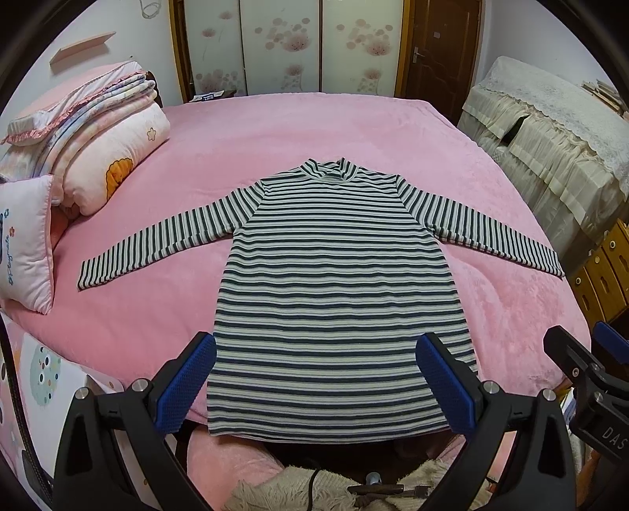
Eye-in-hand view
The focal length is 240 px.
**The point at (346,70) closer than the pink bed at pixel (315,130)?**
No

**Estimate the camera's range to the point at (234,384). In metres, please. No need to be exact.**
It's about 0.31 metres away.

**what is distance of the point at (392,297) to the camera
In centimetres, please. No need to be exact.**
The camera is 39 centimetres from the point at (392,297).

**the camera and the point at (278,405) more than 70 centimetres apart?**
No

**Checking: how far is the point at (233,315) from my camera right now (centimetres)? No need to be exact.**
Looks like 37 centimetres.

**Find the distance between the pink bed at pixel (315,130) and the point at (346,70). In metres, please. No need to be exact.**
I'd say 1.48 metres.

